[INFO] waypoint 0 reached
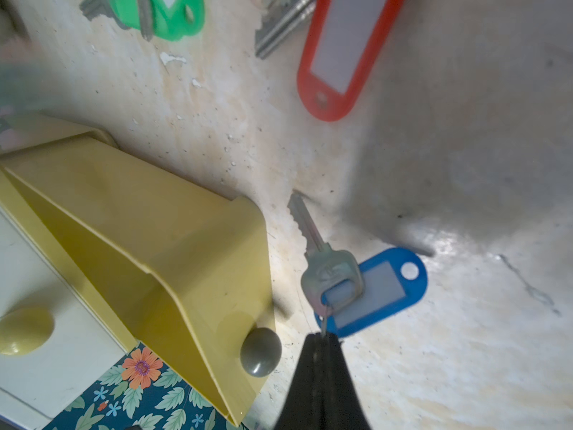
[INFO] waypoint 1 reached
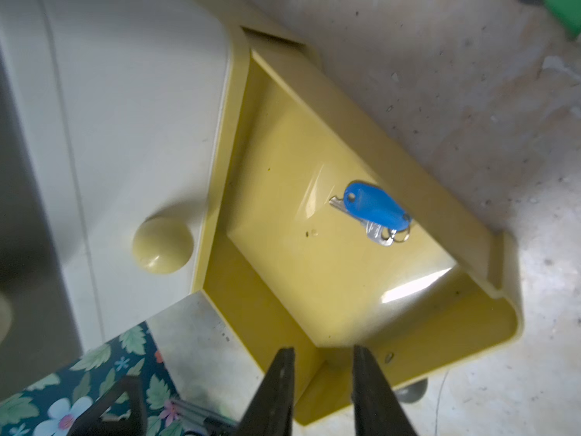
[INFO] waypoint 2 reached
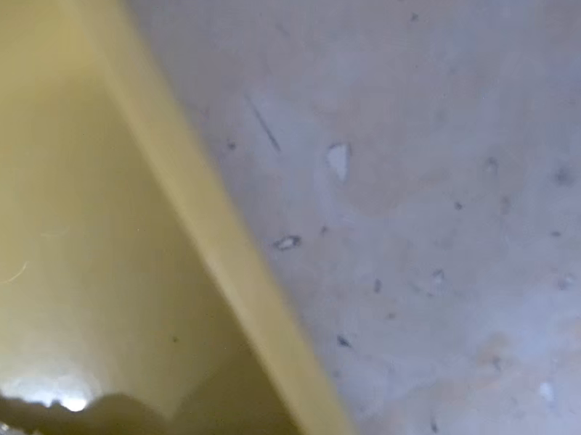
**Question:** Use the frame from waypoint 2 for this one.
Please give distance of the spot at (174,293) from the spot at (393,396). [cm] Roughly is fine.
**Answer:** 5 cm

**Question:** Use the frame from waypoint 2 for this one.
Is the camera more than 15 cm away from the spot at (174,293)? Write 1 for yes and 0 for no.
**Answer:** 0

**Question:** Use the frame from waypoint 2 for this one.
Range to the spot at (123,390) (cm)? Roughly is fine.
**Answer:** 8 cm

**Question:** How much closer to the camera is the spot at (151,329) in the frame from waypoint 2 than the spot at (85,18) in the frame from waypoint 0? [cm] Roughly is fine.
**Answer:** 7 cm

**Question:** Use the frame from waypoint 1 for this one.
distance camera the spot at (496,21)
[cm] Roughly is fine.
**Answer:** 11 cm

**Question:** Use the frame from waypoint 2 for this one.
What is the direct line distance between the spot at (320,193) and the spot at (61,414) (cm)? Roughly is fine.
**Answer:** 6 cm

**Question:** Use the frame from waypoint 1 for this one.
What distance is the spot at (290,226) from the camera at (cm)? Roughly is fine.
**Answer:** 23 cm

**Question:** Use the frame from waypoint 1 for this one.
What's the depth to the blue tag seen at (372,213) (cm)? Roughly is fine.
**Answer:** 17 cm

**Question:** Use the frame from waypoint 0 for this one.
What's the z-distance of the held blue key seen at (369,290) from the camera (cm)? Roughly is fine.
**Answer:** 9 cm

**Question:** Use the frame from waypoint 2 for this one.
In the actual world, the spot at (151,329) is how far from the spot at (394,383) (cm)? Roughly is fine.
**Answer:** 5 cm

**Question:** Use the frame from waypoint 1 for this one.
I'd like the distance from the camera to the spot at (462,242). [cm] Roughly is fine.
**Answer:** 10 cm

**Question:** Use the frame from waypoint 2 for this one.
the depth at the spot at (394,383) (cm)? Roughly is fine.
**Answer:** 10 cm

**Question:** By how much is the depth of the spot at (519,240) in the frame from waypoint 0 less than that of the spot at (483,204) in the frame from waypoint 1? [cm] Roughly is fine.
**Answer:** 6 cm

